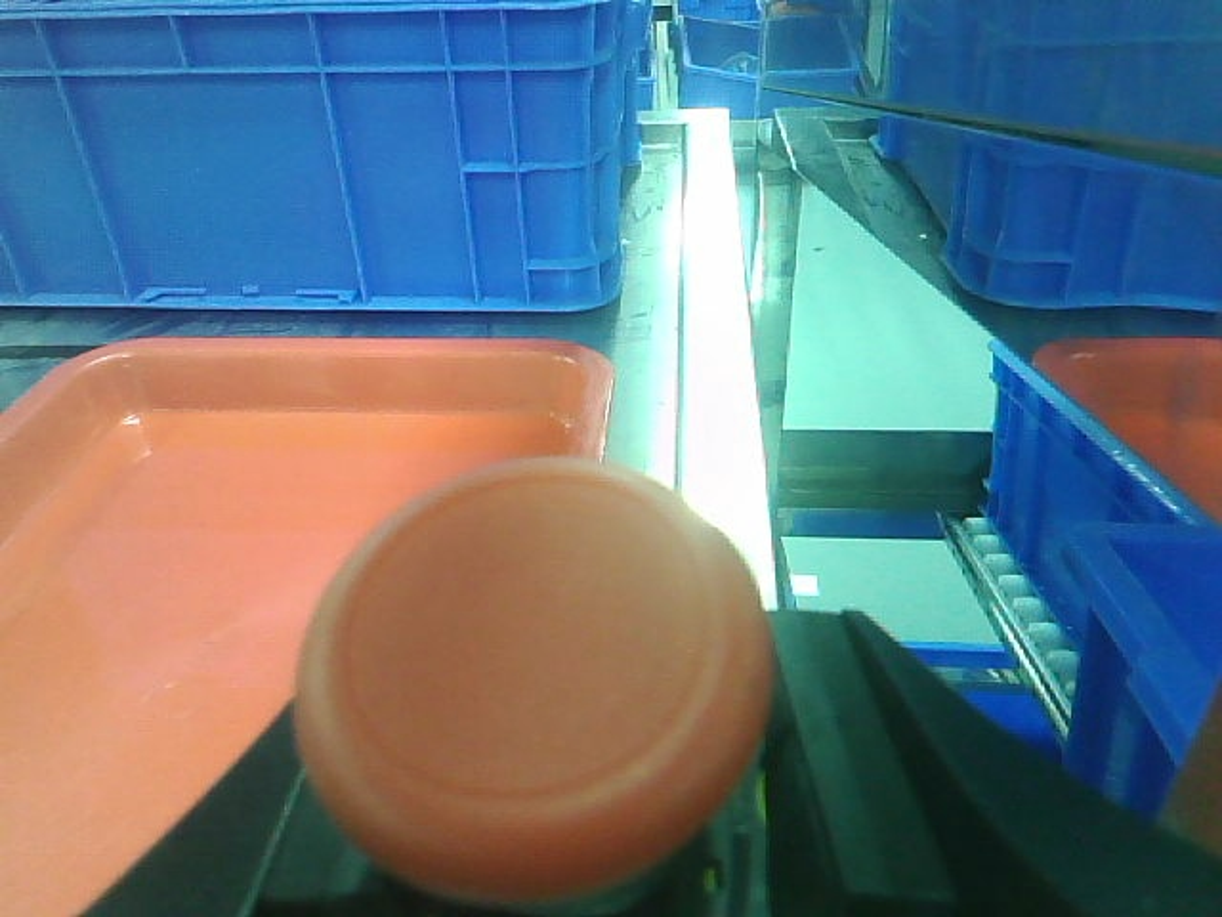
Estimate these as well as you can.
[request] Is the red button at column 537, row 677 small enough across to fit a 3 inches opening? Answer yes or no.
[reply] Yes.
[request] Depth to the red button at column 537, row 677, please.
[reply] Maybe 2.9 inches.
